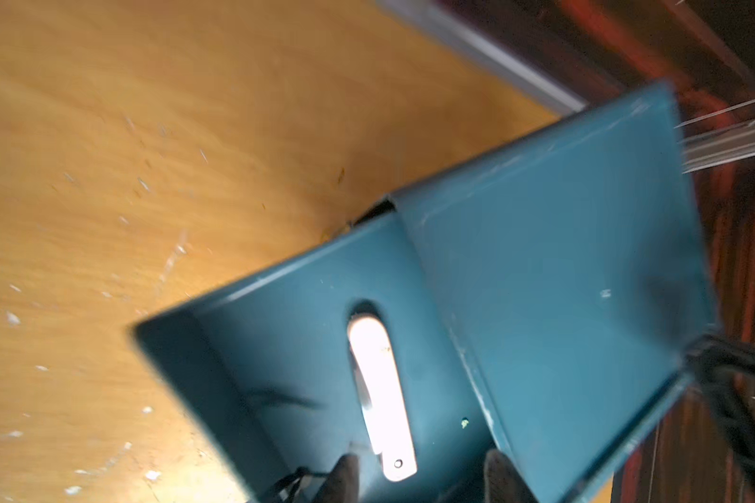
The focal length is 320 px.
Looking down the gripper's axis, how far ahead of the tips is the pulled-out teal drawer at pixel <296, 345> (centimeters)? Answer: approx. 8.1 cm
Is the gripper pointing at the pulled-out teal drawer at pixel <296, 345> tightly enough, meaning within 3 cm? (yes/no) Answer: no
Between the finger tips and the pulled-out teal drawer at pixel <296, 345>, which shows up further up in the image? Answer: the pulled-out teal drawer at pixel <296, 345>
